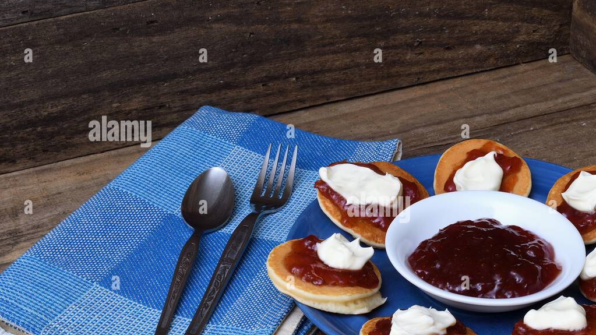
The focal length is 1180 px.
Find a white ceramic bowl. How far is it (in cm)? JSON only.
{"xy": [477, 208], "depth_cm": 83.3}
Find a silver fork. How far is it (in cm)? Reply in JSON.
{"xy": [242, 238], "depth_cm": 84.6}
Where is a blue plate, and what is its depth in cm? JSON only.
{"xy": [479, 322], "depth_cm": 76.9}
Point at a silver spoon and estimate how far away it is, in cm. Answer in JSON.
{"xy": [201, 218], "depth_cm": 86.9}
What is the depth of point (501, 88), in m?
1.090
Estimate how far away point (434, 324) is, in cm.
72.5
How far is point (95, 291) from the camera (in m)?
0.806
